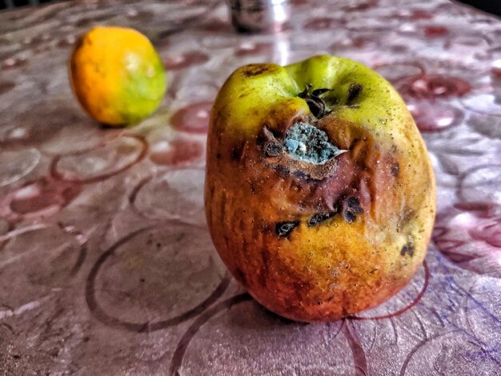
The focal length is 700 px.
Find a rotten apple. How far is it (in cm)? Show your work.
Position in the image: (318, 187)
Opposite edges: (286, 67), (349, 314)
Apparent size = sqrt((349 - 286)^2 + (314 - 67)^2) = 255 px
Physical size: about 8.5 cm
Distance = focal length * physical size / apparent size = 700 * 8.5 / 255 = 23.3 cm
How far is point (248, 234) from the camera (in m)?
0.233
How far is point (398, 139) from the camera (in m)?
0.230
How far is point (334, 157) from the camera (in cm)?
22.9
